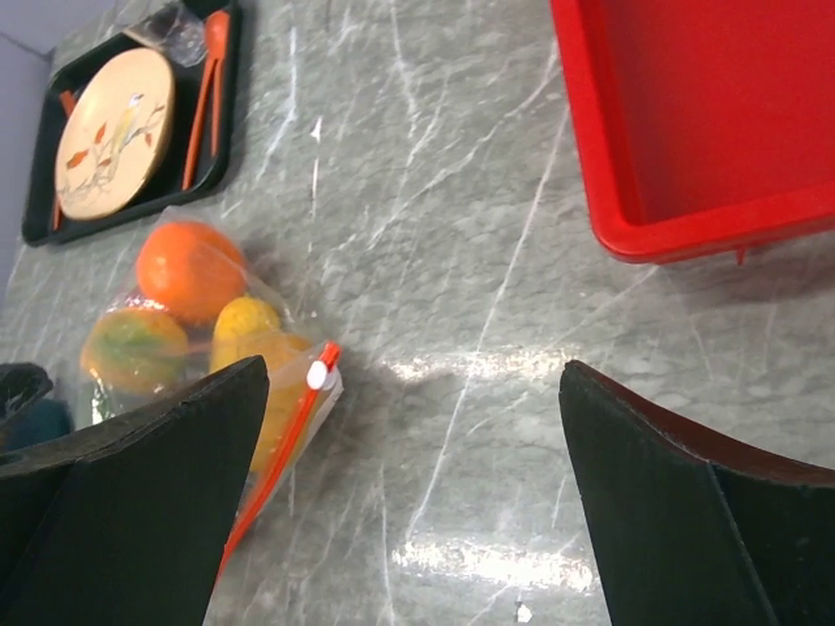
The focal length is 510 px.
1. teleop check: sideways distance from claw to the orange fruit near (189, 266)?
Left by 16.9 cm.
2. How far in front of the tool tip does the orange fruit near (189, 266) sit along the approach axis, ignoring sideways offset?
17.9 cm.
